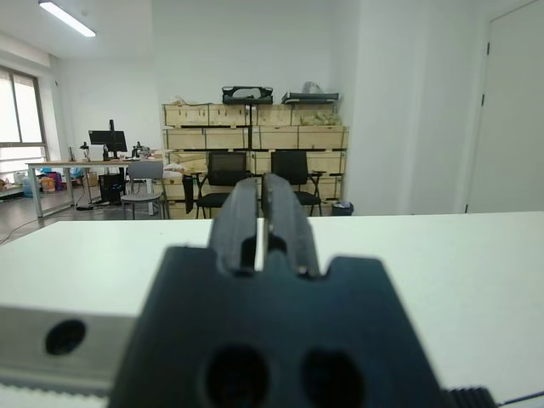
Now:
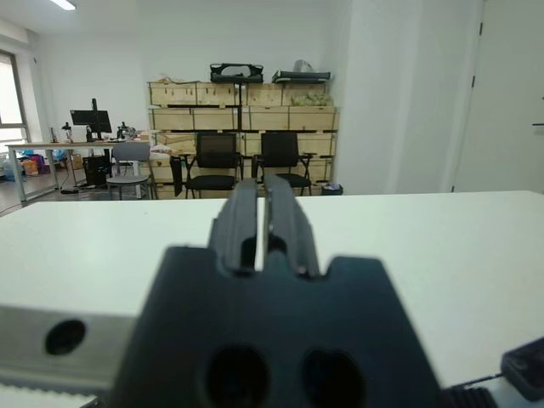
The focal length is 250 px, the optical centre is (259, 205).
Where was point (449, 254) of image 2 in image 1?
[462, 279]
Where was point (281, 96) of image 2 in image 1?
[291, 116]
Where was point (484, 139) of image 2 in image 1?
[496, 158]
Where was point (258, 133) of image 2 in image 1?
[268, 151]
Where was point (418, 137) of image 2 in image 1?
[429, 155]
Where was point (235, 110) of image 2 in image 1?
[245, 130]
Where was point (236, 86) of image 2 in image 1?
[247, 107]
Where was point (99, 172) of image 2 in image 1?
[114, 190]
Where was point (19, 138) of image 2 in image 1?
[38, 157]
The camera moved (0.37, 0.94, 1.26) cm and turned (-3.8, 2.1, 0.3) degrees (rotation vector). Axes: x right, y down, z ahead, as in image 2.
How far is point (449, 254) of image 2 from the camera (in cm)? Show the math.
Same point in image 1: (462, 279)
Lens distortion: small
With the camera's turn undone = (462, 279) rotated by (3.8, -2.1, -0.3) degrees = (444, 259)
Disparity in x = 444 - 449 = -5 px, too small to triangulate
Depth ≈ 38.6 cm
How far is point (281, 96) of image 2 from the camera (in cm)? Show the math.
Same point in image 1: (291, 116)
Lens distortion: small
With the camera's turn undone = (291, 116) rotated by (3.8, -2.1, -0.3) degrees = (282, 97)
Disparity in x = 282 - 281 = 1 px, too small to triangulate
Depth ≈ 307.7 cm
